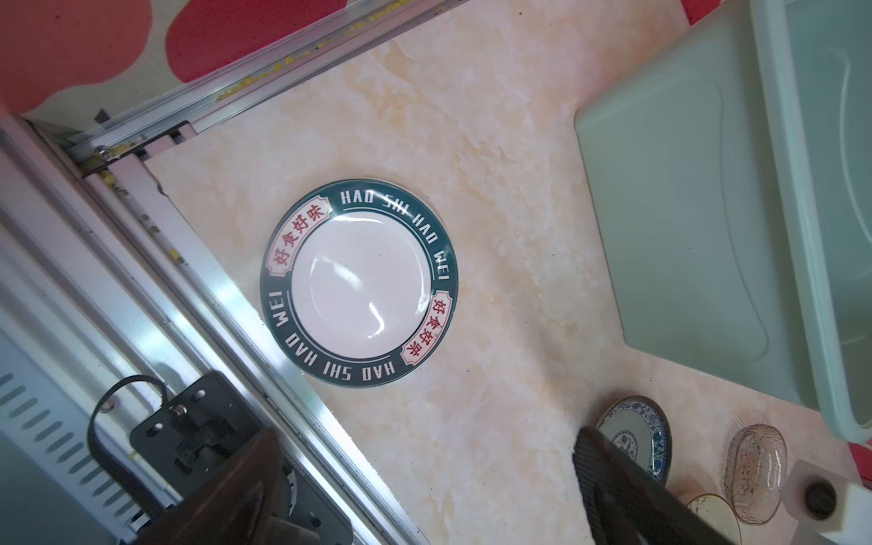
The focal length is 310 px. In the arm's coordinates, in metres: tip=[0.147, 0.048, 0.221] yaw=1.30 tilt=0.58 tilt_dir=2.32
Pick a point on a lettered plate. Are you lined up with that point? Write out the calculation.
Lettered plate: pixel (359, 275)
Where the gripper would land: (355, 327)
Offset right in the picture ~ 0.002 m
Offset up in the picture ~ 0.047 m
Picture right, in the arm's axes = (cos(yaw), sin(yaw)) = (cos(1.30), sin(1.30)) = (0.267, 0.964)
Picture up, in the arm's axes = (-sin(yaw), cos(yaw)) = (-0.964, 0.267)
Move = offset right * picture right + offset up * picture up = 0.002 * (0.267, 0.964) + 0.047 * (-0.964, 0.267) = (-0.045, 0.014) m
Target = tip + move = (0.147, 0.048) + (-0.045, 0.014) = (0.102, 0.062) m
Length of the move = sqrt((-0.045)**2 + 0.014**2) = 0.047 m
Lined up (within 0.02 m)? 0.047 >= 0.02, so no
